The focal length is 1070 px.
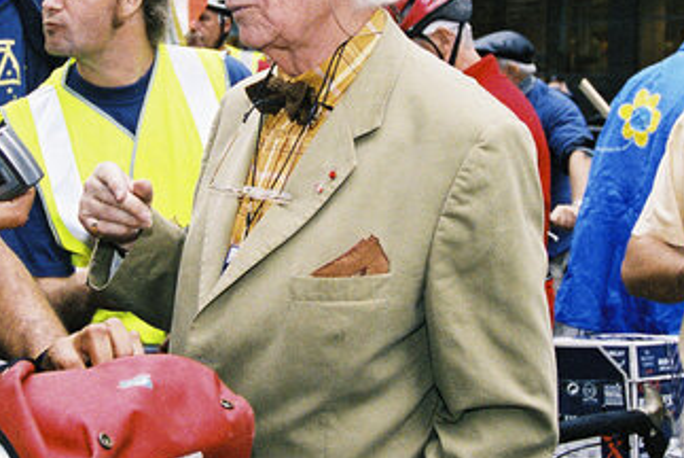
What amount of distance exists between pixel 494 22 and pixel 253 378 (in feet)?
83.6

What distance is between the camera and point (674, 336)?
3511mm

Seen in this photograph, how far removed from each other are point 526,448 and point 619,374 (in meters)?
1.29

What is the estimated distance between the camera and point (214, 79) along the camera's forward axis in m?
3.67

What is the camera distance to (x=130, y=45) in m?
3.58

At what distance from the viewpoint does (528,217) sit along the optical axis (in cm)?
204

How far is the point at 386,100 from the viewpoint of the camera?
82.9 inches

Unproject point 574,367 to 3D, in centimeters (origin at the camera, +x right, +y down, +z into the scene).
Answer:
(67, 40, 325)

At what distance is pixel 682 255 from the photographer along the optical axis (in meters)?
3.05

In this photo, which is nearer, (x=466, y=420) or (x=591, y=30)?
(x=466, y=420)

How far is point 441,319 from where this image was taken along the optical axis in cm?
198

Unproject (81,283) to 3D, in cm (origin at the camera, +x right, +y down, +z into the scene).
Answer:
(-72, 15, 293)

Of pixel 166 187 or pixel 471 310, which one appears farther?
pixel 166 187

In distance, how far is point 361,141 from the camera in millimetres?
2087

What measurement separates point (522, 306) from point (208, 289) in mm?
612

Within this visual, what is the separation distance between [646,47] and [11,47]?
777 inches

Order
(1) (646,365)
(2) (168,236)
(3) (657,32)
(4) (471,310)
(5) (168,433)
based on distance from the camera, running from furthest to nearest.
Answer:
(3) (657,32)
(1) (646,365)
(2) (168,236)
(4) (471,310)
(5) (168,433)

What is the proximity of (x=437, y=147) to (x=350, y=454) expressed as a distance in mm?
594

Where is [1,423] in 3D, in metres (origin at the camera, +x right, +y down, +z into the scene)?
(-0.49, 0.28, 1.55)

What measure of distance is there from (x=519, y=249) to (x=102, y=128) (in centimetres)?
181

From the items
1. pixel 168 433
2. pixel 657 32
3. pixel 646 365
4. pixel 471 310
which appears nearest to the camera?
pixel 168 433

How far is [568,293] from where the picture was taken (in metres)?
4.03

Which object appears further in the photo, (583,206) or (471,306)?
(583,206)
